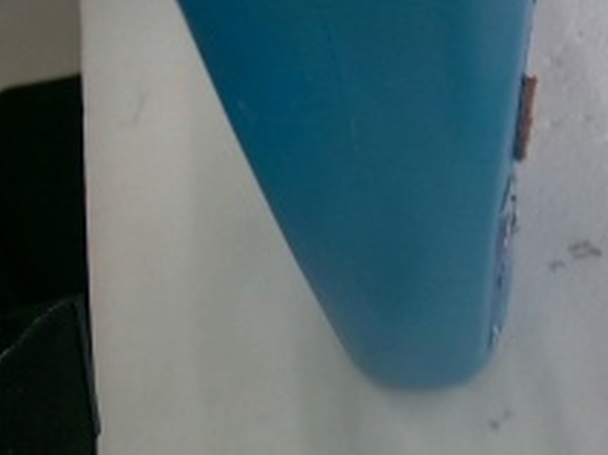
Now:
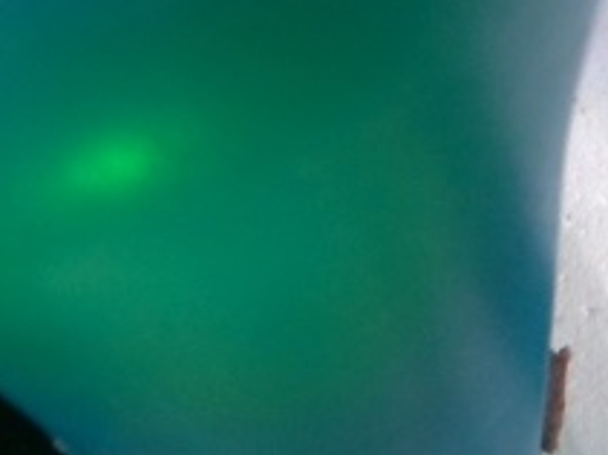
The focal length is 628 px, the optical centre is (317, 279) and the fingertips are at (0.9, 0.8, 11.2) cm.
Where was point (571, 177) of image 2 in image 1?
out of view
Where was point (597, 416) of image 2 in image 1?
[577, 204]
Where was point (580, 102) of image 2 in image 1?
out of view
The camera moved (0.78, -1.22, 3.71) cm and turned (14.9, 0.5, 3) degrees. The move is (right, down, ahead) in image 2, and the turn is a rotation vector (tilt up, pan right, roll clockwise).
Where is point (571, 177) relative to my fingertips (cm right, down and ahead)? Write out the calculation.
In image 1: out of view, so can't triangulate
Depth by eye ≈ 21.4 cm
Right of the camera = (x - centre x) × depth / focal length = (571 - 317) × 21.4 / 628 = 8.7 cm
Down from the camera = (y - centre y) × depth / focal length = (177 - 279) × 21.4 / 628 = -3.5 cm
Offset = (right, down, depth) - fingertips = (8.7, -3.5, 21.4) - (0.9, 0.8, 11.2) = (7.8, -4.3, 10.2) cm
Would closing now pinch that exact spot? no
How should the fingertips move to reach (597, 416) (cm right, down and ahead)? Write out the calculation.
In image 1: (577, 204)
Lens distortion: small
Without the rotation = (577, 204) rotated by (-14.9, -0.5, -3) degrees = (571, 355)
Shift in y = 355 - 416 = -61 px
Pixels from centre = 355 - 279 = 76 px
Depth = (focal length × move down - pixels from centre × move ahead) / shift = (628 × (-1.22) - 76 × 3.71) / (-61) = (-766.16 - 281.96) / (-61) = -1048.12 / (-61) = 17.2 cm
Right of the camera = (x - centre x) × depth / focal length = (597 - 317) × 17.2 / 628 = 7.7 cm
Down from the camera = (y - centre y) × depth / focal length = (416 - 279) × 17.2 / 628 = 3.8 cm
Offset = (right, down, depth) - fingertips = (7.7, 3.8, 17.2) - (0.9, 0.8, 11.2) = (6.8, 3.0, 6.0) cm
Would closing now pinch that exact spot? no
